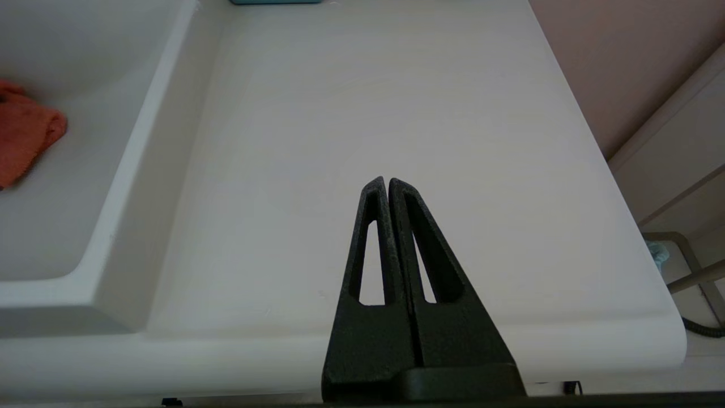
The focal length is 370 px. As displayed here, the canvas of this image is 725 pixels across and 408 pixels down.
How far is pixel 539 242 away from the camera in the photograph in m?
0.287

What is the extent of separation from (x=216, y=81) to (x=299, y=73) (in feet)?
0.290

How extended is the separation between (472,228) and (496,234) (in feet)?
0.065

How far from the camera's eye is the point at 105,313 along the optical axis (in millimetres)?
222

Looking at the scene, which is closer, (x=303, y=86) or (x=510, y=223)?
(x=510, y=223)

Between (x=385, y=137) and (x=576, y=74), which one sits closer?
(x=385, y=137)

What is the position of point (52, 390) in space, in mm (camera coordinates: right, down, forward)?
(-212, 125, 243)

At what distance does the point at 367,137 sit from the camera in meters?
0.342

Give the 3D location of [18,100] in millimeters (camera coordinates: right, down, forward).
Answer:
(-401, -122, 415)

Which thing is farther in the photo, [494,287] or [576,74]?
[576,74]

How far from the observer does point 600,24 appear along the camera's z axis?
0.567 metres

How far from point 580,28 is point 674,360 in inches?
20.46

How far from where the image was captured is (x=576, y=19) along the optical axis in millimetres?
556

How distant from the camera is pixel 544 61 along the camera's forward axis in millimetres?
399

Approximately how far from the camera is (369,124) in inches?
13.80

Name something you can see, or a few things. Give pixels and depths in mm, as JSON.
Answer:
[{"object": "towel", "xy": [22, 136], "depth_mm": 388}, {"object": "counter", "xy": [367, 113], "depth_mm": 359}]

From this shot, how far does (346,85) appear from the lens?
0.378 metres

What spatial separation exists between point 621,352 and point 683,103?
25.11 inches
